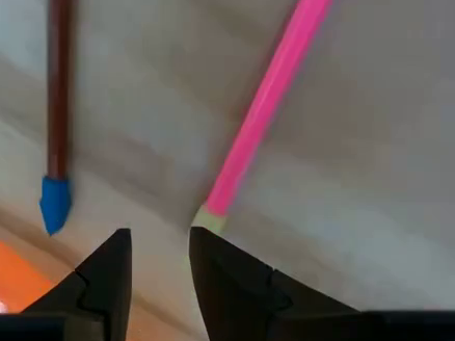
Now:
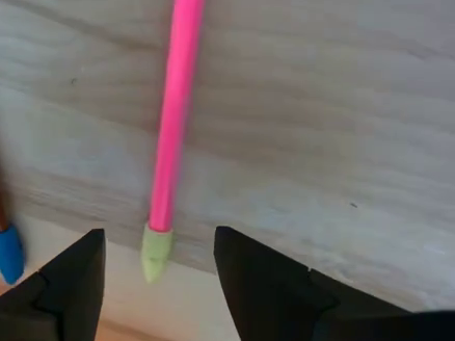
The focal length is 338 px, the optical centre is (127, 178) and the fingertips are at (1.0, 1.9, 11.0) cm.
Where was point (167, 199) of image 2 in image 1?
[232, 184]
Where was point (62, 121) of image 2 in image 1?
[149, 86]
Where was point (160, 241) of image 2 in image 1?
[214, 224]
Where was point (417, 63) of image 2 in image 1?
out of view
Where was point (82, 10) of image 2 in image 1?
out of view
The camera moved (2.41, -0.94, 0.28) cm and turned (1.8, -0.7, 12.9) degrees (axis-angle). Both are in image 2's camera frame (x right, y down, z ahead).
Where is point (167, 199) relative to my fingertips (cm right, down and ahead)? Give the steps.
Match in image 1: (232, 184)
Lens distortion: small
Without the rotation = (232, 184) rotated by (-1.8, 0.7, -12.9) degrees = (236, 170)
Shift in x = 236 - 167 = 69 px
Pixels from centre = 236 - 127 = 109 px
Depth = (focal length * move right - pixels from centre * move ahead) / shift = (338 * 2.41 - 109 * 0.28) / 69 = (814.58 - 30.52) / 69 = 784.06 / 69 = 11.4 cm
Right of the camera = (x - centre x) * depth / focal length = (167 - 127) * 11.4 / 338 = 1.3 cm
Down from the camera = (y - centre y) * depth / focal length = (199 - 178) * 11.4 / 338 = 0.7 cm
From the fingertips = (right, down, depth) - fingertips = (1.3, 0.7, 11.4) - (1.0, 1.9, 11.0) = (0.3, -1.2, 0.4) cm
Between the fingers? maybe
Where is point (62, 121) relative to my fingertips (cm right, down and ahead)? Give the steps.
Match in image 1: (149, 86)
Lens distortion: small
Without the rotation = (149, 86) rotated by (-1.8, 0.7, -12.9) degrees = (133, 94)
Shift in x = 133 - 62 = 71 px
Pixels from centre = 133 - 127 = 6 px
Depth = (focal length * move right - pixels from centre * move ahead) / shift = (338 * 2.41 - 6 * 0.28) / 71 = (814.58 - 1.68) / 71 = 812.9 / 71 = 11.4 cm
Right of the camera = (x - centre x) * depth / focal length = (62 - 127) * 11.4 / 338 = -2.2 cm
Down from the camera = (y - centre y) * depth / focal length = (121 - 178) * 11.4 / 338 = -1.9 cm
From the fingertips = (right, down, depth) - fingertips = (-2.2, -1.9, 11.4) - (1.0, 1.9, 11.0) = (-3.2, -3.8, 0.4) cm
Between the fingers? no
